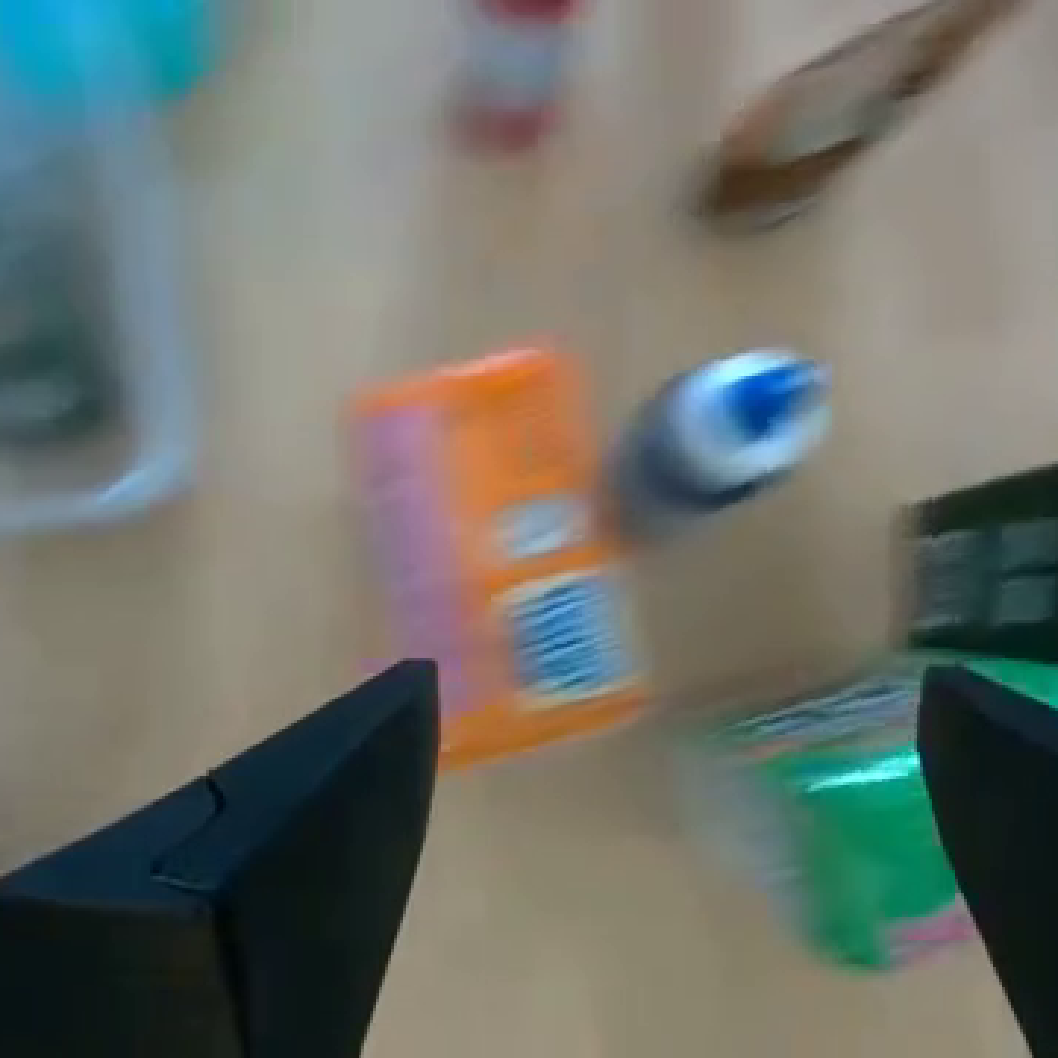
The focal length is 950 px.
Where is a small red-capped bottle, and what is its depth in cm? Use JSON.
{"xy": [509, 89], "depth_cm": 27.5}
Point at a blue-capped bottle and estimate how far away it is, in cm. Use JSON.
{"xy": [733, 424], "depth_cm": 20.4}
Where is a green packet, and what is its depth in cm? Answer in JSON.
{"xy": [803, 783], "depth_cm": 17.8}
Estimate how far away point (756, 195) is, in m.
0.29
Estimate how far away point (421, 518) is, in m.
0.16
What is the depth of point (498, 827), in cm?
28.1
